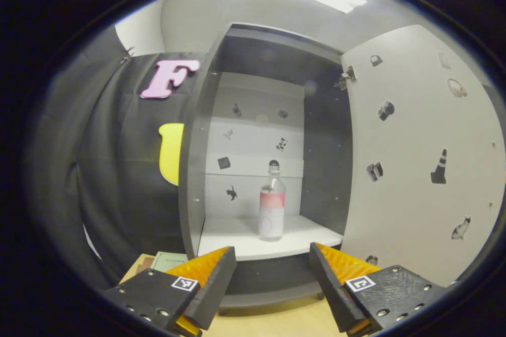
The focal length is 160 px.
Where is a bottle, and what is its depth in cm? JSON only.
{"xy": [272, 191], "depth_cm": 37.1}
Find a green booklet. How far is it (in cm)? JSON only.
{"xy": [169, 259], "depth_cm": 43.9}
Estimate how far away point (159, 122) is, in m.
0.603
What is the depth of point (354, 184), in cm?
36.6
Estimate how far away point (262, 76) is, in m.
0.598
